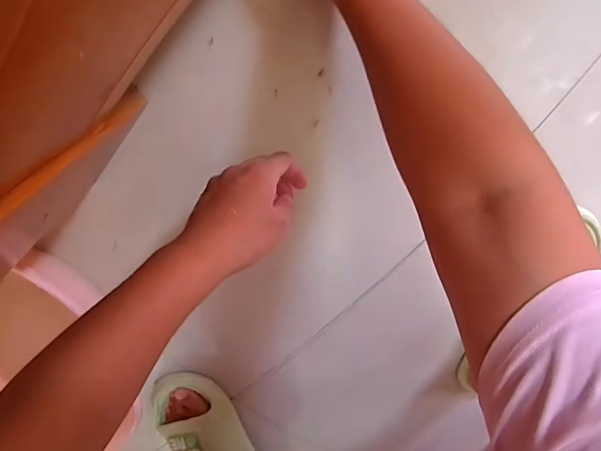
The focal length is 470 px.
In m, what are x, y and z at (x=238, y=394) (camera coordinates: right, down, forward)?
(-0.081, 0.230, 0.600)

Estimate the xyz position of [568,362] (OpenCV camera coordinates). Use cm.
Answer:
(10.5, 5.6, 15.7)

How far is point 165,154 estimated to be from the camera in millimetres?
443

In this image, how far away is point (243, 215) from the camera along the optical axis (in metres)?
0.33

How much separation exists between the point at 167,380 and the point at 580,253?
52.9 cm

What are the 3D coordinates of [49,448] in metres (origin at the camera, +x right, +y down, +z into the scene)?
(-0.143, 0.134, 0.222)

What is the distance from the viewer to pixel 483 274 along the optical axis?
0.20 metres

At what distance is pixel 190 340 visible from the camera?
55.5 centimetres

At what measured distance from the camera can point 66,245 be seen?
0.49 metres

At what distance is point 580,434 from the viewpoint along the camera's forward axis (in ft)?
0.46

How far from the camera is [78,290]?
45.3 centimetres

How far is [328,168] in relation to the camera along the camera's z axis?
1.486ft

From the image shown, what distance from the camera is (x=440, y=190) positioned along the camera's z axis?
0.25m
